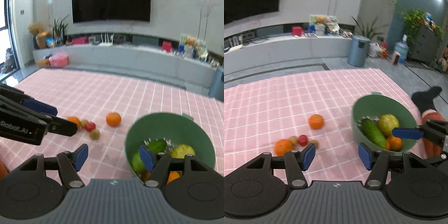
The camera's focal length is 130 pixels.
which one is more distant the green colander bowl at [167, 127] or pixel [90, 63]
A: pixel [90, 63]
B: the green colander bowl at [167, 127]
A
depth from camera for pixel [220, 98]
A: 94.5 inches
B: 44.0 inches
B
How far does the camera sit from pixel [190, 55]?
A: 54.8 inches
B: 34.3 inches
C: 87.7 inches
A
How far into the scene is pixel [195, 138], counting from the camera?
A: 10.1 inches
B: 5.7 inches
A
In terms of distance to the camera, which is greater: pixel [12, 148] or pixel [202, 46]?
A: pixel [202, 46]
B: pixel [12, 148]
A
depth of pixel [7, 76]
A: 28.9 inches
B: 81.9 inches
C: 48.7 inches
B
